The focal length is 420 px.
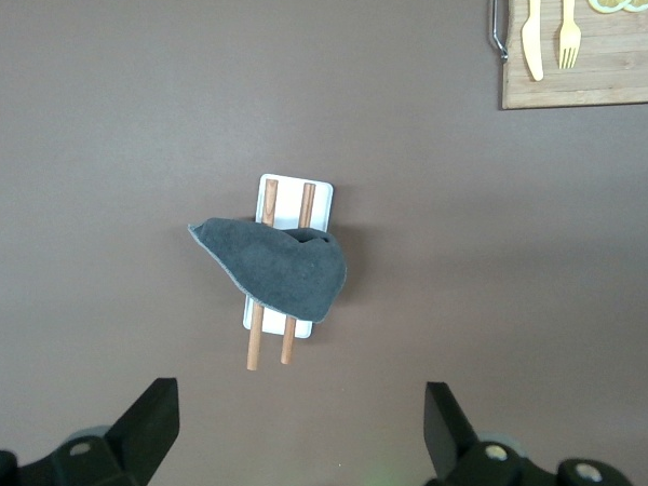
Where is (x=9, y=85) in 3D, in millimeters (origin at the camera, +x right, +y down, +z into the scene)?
(-453, -226, 605)

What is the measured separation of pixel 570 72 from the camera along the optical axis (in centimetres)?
55.5

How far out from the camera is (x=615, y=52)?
548 millimetres

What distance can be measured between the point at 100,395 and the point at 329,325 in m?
0.398

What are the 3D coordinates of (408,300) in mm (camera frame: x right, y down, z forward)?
(129, 88, 634)

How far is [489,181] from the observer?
0.598 meters

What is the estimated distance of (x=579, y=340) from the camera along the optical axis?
2.071 feet

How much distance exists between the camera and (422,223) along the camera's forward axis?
24.12 inches

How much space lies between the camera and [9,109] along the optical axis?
611 mm

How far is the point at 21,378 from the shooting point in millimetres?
683

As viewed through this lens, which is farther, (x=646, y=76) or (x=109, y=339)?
(x=109, y=339)

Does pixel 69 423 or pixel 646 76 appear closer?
pixel 646 76

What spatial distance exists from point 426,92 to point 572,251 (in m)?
0.317

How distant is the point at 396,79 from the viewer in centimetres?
58.1

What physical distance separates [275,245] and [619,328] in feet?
1.786

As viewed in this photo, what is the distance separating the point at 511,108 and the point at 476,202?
13.6cm

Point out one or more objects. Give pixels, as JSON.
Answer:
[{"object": "tray", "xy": [320, 190]}]
